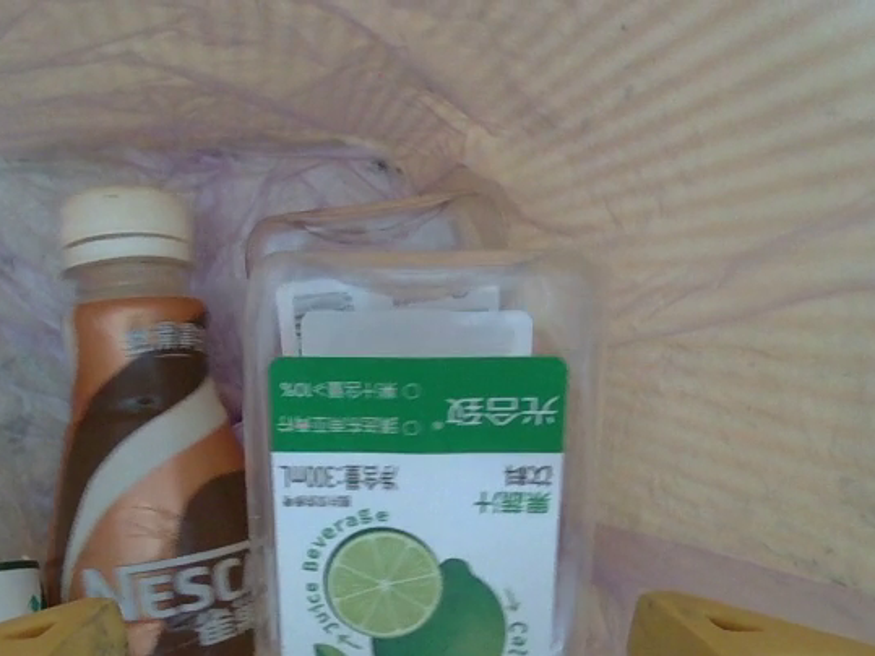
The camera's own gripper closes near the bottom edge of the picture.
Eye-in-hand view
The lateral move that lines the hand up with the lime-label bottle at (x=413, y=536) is 0.6 centimetres to the right.
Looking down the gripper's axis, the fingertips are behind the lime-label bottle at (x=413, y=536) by 2.1 centimetres.
